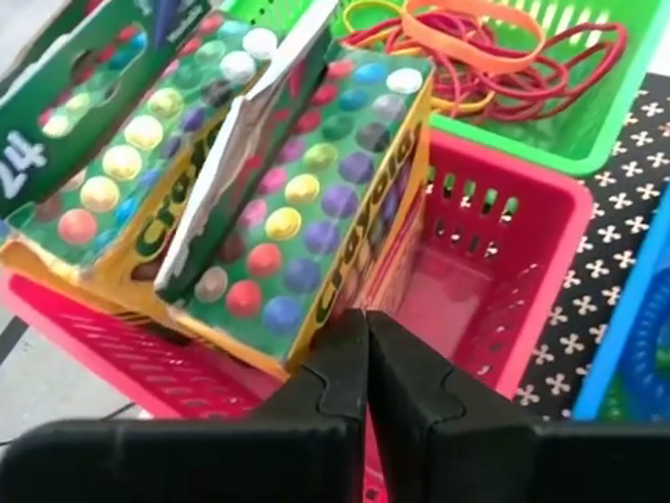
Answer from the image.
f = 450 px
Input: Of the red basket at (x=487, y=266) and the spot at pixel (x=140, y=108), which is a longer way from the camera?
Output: the red basket at (x=487, y=266)
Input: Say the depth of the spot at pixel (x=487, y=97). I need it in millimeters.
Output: 189 mm
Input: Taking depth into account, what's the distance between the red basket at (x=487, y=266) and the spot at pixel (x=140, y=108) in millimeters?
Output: 132 mm
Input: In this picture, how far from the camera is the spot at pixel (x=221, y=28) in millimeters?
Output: 104 mm
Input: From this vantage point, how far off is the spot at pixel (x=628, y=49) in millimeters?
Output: 159 mm
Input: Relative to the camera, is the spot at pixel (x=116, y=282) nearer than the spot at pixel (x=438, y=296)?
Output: yes
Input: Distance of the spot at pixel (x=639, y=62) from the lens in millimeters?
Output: 140 mm
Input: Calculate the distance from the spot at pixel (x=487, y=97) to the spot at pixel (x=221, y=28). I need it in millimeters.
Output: 124 mm
